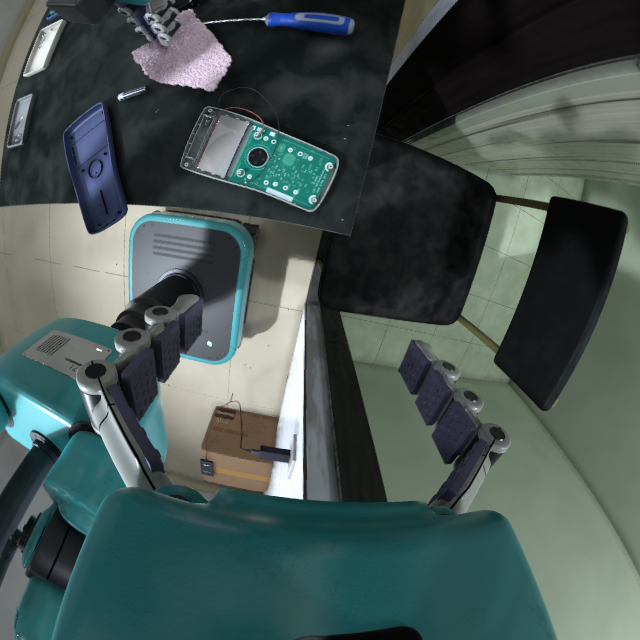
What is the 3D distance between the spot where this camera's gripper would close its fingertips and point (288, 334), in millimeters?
1116

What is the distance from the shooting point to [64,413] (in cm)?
25.2

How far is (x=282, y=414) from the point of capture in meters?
1.275

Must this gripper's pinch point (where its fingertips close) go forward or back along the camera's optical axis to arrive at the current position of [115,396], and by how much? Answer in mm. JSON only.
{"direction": "back", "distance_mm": 87}

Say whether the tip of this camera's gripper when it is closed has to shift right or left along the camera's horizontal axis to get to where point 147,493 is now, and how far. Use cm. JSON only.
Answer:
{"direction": "left", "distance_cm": 2.1}

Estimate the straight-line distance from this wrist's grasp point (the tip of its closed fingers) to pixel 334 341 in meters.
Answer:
0.766

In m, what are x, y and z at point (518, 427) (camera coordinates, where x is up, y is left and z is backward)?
(-0.539, -0.995, -1.063)

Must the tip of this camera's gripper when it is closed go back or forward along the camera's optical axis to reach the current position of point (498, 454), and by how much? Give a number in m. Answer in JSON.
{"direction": "back", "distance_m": 0.069}

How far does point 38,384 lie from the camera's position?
0.257 meters

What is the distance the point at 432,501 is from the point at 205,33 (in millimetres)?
448

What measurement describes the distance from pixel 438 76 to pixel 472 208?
40.2 centimetres

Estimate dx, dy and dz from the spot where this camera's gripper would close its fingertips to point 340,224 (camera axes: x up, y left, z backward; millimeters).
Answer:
(117, -30, -151)

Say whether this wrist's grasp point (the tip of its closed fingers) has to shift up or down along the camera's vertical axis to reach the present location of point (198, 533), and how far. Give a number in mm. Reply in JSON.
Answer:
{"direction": "down", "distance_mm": 22}

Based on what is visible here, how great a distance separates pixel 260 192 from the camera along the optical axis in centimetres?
28.0

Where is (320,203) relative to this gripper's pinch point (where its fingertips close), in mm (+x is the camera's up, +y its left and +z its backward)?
(134, -8, -130)

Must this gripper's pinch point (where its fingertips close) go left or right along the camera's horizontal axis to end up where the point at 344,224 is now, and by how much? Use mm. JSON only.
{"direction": "right", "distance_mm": 35}

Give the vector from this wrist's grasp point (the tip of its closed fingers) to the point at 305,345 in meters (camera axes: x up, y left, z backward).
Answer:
(-0.071, 0.038, -0.714)

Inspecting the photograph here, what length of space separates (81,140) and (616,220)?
84.6 cm

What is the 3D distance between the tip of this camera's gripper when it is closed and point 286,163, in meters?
0.211

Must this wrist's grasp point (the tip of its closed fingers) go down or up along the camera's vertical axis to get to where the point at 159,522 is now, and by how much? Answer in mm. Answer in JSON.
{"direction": "down", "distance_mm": 21}
